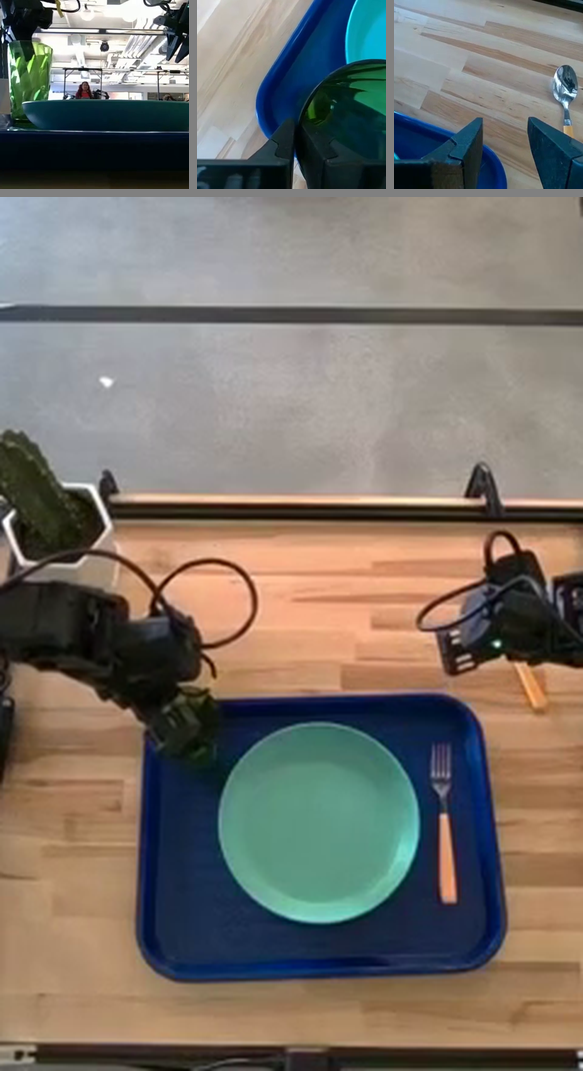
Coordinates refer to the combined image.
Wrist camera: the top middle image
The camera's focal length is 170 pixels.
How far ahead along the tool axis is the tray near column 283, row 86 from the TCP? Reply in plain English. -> The axial distance from the jaws to the tray near column 283, row 86 is 5.8 inches.
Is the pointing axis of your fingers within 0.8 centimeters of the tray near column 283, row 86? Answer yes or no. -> No.
